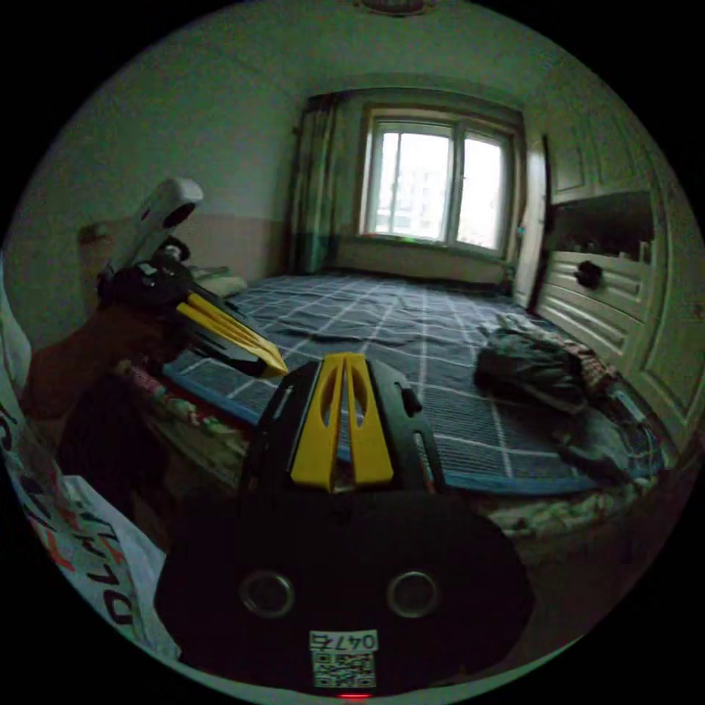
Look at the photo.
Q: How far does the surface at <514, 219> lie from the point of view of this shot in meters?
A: About 2.02 meters.
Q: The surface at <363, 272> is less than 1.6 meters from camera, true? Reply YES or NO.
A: NO
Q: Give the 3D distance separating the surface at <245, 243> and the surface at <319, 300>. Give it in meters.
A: Best guess: 1.51 meters.
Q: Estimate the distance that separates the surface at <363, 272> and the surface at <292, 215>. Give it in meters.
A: The distance is about 1.35 meters.
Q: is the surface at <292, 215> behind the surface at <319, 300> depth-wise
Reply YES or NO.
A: YES
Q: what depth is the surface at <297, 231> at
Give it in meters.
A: Roughly 2.58 meters.
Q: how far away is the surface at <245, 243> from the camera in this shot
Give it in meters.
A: Approximately 2.09 meters.
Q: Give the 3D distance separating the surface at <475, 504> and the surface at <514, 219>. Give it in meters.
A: They're about 3.55 meters apart.
